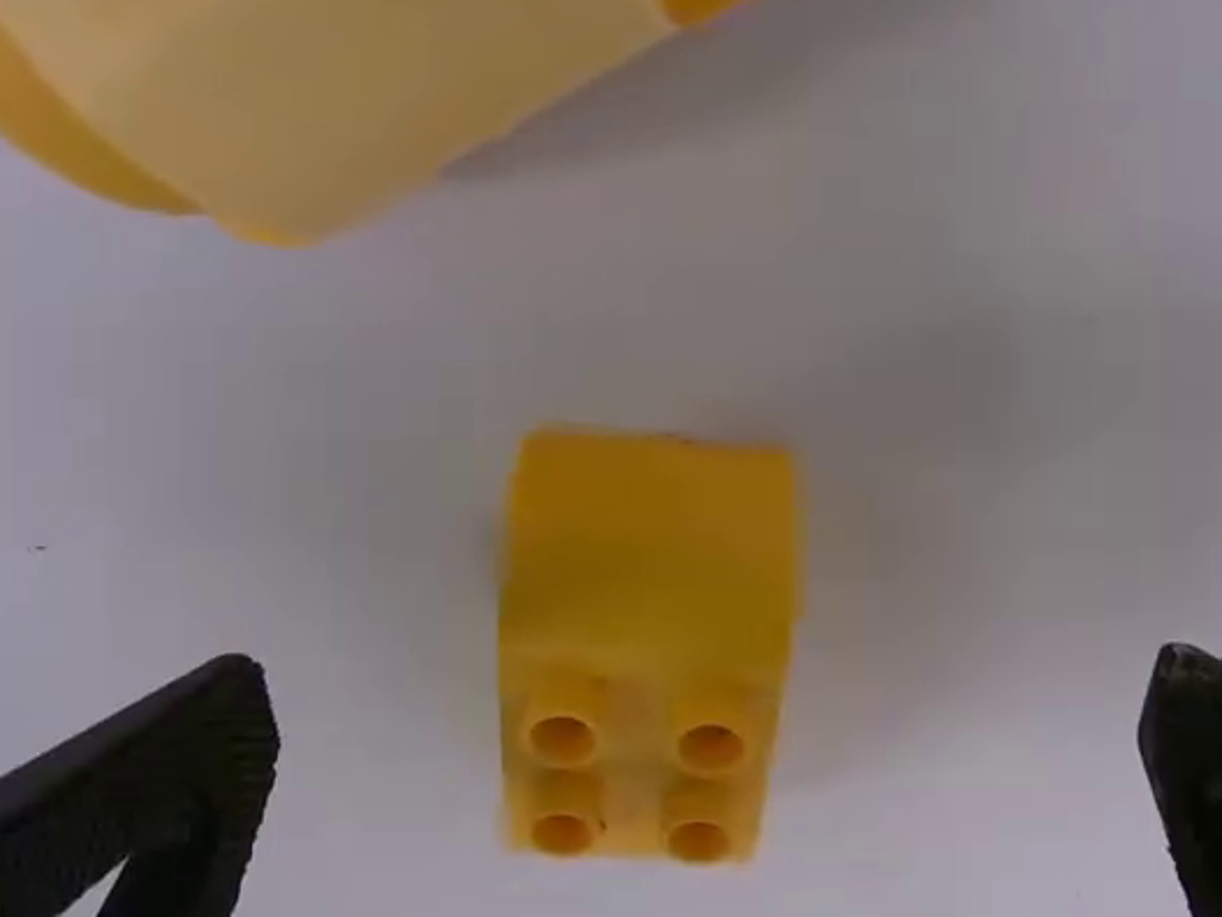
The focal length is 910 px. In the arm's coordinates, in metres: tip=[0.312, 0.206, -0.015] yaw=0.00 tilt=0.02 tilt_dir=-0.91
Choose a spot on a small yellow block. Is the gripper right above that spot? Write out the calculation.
Small yellow block: at (646, 617)
Spot straight below the gripper: (705, 704)
Error right in the image: about -0.005 m
Error up in the image: about 0.012 m
Image right, in the arm's axes = (cos(yaw), sin(yaw)) = (cos(0.00), sin(0.00)) = (1.000, 0.000)
Image up, in the arm's axes = (-sin(yaw), cos(yaw)) = (0.000, 1.000)
Move = error right * image right + error up * image up = -0.005 * (1.000, 0.000) + 0.012 * (0.000, 1.000) = (-0.005, 0.012) m
New position = tip + move = (0.312, 0.206) + (-0.005, 0.012) = (0.307, 0.218) m
Distance to move = sqrt((-0.005)^2 + 0.012^2) = 0.013 m
Lined up (within 0.02 m)? 0.013 < 0.02, so yes
